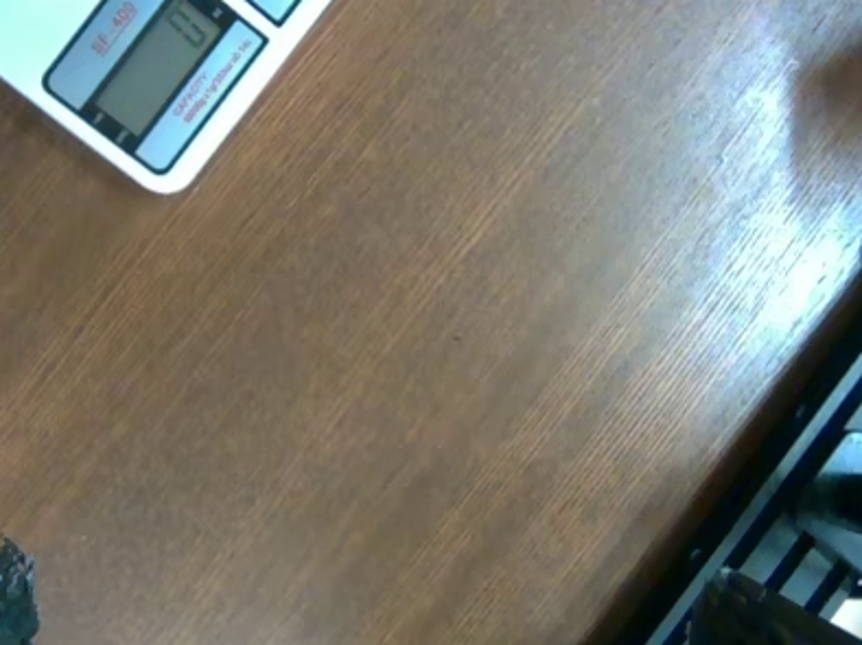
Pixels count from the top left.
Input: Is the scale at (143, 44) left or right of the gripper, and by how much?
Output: left by 87 mm
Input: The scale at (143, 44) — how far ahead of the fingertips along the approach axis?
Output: 219 mm
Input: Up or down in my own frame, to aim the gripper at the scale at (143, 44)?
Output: up
